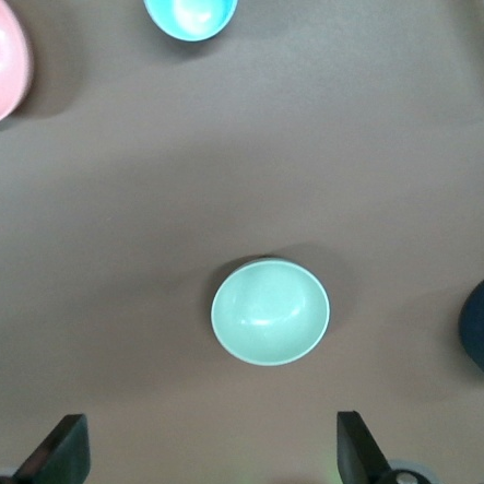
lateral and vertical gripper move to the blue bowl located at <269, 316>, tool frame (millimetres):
49 to the right, then 50 down
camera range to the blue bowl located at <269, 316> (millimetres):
540
